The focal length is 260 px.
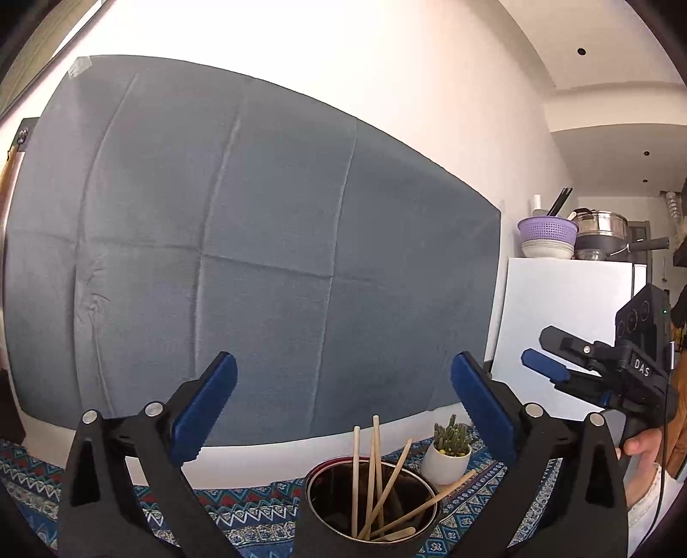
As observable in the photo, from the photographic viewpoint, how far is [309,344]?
0.413m

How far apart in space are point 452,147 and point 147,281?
72.1 centimetres

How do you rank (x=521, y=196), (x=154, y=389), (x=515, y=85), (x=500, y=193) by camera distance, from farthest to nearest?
(x=515, y=85)
(x=521, y=196)
(x=500, y=193)
(x=154, y=389)

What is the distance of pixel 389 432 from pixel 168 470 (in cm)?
58.9

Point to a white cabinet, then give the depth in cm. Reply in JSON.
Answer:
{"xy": [558, 309], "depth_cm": 60.6}

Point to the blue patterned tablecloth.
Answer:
(241, 507)

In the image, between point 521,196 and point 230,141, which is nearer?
point 230,141

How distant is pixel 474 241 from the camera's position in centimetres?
65.6

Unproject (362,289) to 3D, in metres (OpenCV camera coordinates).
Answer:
(0.035, 0.017, 0.461)

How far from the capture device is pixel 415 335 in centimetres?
54.4

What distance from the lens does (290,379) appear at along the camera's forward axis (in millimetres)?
400

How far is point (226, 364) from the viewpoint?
0.099 m

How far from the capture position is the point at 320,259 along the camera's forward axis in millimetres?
415

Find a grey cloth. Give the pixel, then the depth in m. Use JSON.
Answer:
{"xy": [258, 241], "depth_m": 0.361}

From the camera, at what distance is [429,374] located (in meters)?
0.590

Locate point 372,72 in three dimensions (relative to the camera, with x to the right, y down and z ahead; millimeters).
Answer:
(67, -456, 446)

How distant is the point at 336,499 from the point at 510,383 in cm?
77.9

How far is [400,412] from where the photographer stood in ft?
1.810

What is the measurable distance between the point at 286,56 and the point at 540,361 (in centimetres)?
59.2

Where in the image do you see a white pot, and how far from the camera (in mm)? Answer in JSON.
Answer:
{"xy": [449, 455], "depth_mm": 326}

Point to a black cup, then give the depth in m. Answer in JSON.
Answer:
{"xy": [329, 494], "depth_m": 0.174}

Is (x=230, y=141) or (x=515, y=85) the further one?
(x=515, y=85)
